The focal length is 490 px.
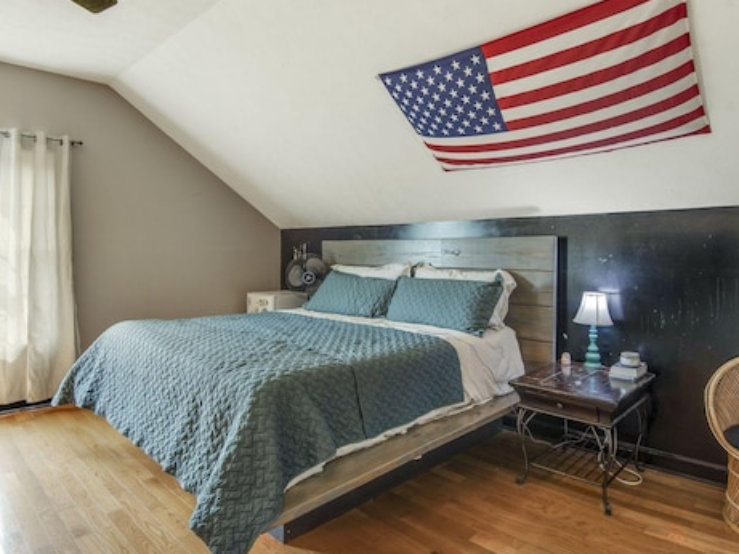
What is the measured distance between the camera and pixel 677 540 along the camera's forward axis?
200cm

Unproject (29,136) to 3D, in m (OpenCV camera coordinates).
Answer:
(-2.45, -1.02, 3.57)

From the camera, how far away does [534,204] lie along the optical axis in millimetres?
3057

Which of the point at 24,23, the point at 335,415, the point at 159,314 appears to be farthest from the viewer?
the point at 159,314

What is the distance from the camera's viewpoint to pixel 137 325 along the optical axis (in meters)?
3.03

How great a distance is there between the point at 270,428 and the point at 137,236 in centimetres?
303

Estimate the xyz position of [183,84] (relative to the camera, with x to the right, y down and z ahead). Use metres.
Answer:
(-1.32, -1.37, 3.46)

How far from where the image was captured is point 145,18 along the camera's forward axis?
2773 millimetres

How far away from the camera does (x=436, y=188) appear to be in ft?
11.0

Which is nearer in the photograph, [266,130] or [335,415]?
[335,415]

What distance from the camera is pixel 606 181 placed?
8.61 feet

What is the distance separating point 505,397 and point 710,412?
1.04 meters

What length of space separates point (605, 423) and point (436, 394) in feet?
2.57

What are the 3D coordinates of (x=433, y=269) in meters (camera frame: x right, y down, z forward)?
(0.47, -0.06, 3.57)

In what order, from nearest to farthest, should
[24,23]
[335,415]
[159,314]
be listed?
[335,415] < [24,23] < [159,314]

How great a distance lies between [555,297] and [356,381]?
1.52 m

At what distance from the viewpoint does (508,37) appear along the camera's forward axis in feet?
6.99

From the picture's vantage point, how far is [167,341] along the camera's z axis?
2565mm

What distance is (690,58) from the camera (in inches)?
72.6

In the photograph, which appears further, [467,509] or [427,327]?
[427,327]

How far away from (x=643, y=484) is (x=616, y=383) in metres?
0.54

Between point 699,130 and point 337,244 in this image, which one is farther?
point 337,244

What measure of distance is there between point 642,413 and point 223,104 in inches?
130
